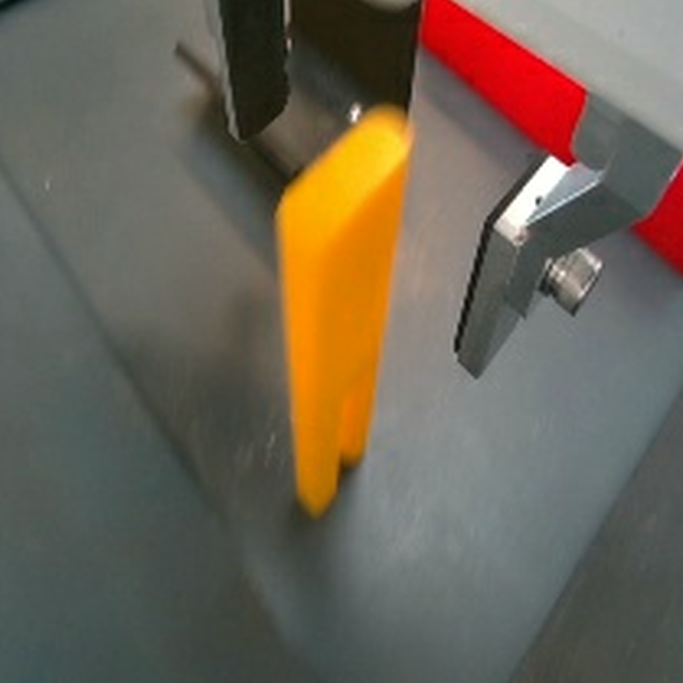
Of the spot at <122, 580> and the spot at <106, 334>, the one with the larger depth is the spot at <106, 334>.
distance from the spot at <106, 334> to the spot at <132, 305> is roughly two centimetres
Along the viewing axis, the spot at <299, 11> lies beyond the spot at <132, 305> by nine centimetres.
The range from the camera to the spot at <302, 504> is twenty-five centimetres.
